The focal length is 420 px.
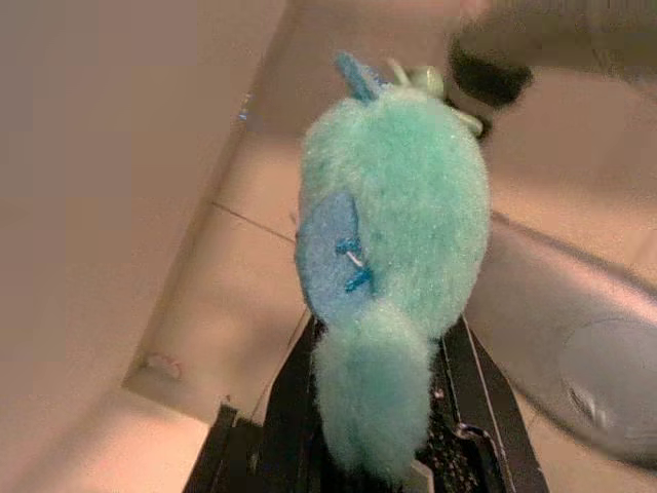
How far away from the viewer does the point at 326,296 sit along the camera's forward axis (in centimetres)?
6.7

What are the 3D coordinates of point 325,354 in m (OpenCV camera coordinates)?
(-0.001, 0.017, 0.065)

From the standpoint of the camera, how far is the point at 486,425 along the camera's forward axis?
0.067 meters

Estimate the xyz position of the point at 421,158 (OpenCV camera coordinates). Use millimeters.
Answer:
(15, -15, 72)

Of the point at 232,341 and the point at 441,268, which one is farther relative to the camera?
the point at 232,341

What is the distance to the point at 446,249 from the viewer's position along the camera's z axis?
0.233 feet

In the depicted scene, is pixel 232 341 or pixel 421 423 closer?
pixel 421 423

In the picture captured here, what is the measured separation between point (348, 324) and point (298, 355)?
0.063ft

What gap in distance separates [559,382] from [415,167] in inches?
7.24

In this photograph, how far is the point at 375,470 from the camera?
0.204 ft

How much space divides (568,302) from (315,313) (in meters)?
0.186

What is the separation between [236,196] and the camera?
0.788 metres

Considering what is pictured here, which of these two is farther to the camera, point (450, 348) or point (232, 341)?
point (232, 341)

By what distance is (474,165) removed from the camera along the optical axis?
7.7cm

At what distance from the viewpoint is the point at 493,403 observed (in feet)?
0.230

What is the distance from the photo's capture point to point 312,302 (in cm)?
6.7

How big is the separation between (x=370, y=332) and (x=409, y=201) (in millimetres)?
23

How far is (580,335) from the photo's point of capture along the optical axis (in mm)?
199

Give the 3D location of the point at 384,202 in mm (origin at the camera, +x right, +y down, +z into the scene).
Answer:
(9, -7, 70)

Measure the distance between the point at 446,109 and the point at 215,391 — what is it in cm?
88.5

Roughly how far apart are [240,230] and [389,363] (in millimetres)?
761
